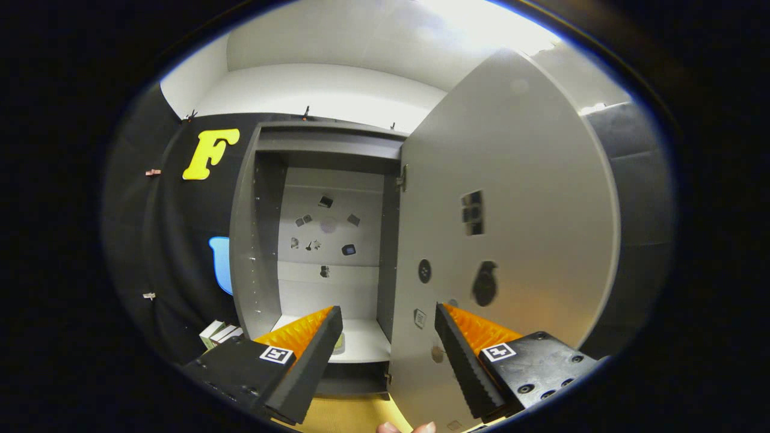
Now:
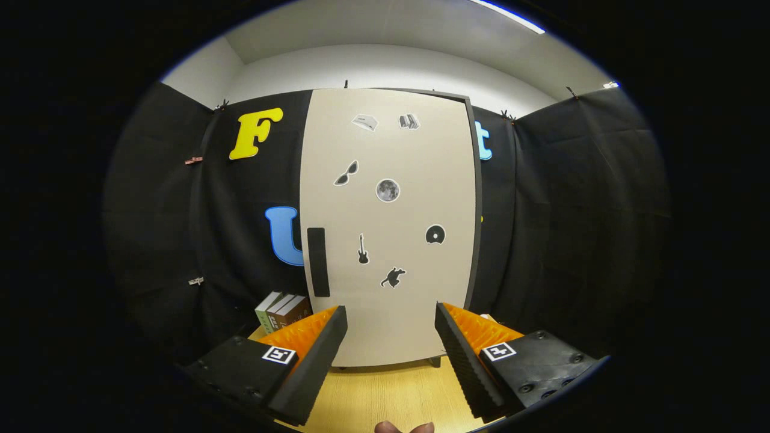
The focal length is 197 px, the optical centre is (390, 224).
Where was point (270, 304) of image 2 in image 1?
[213, 332]
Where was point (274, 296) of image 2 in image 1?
[216, 324]
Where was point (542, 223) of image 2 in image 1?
hidden
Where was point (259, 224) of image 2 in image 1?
[202, 252]
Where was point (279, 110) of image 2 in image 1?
[237, 132]
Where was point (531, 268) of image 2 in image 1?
hidden
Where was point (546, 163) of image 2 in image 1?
hidden
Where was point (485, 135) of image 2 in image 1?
hidden
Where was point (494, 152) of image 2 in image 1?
hidden
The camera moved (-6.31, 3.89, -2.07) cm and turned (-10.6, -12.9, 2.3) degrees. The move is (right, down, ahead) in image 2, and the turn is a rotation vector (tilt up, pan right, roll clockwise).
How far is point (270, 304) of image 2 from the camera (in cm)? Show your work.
In image 1: (213, 332)
Lens distortion: too large to triangulate
Estimated depth ≈ 49.4 cm
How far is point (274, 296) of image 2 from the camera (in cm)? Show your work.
In image 1: (216, 324)
Lens distortion: too large to triangulate
Estimated depth ≈ 54.8 cm
